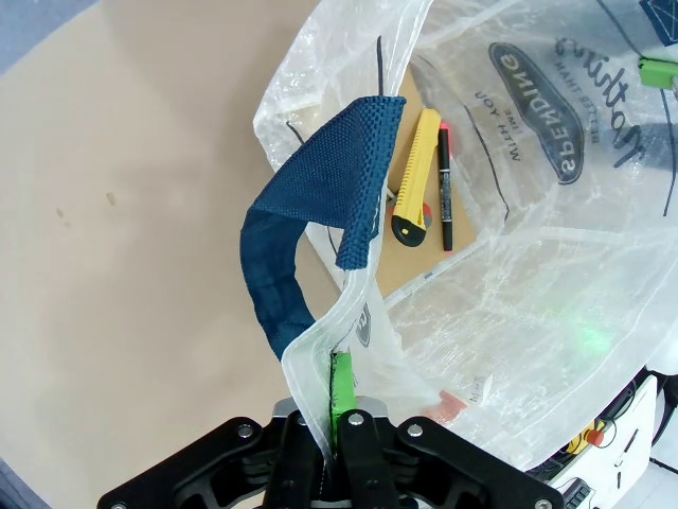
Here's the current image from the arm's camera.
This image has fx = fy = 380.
- Please report the distance between the lens and pixel (20, 367). No need to be exact.
- Around 312 mm.
- quick q: pixel (315, 344) farther from cam than pixel (203, 395)? Yes or no?
- No.
- Answer this for the image: pixel (589, 456) closer to the camera than pixel (257, 162)? Yes or no?
- No.
